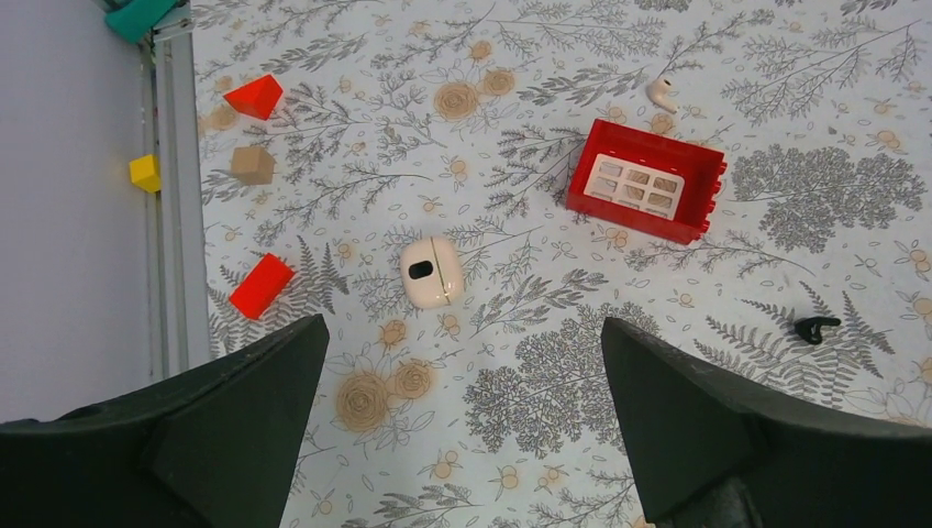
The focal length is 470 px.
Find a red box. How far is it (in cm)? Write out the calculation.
Location: (694, 162)
Edge pixels: (632, 227), (660, 137)
Apparent size = sqrt((660 - 632)**2 + (227 - 137)**2) = 94 px
True size ~ 7.2 cm
Distance = focal length * true size / apparent size = 470 * 7.2 / 94 = 36.0 cm
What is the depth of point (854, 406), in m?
0.31
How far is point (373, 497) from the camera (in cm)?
33.5
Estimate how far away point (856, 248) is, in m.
0.34
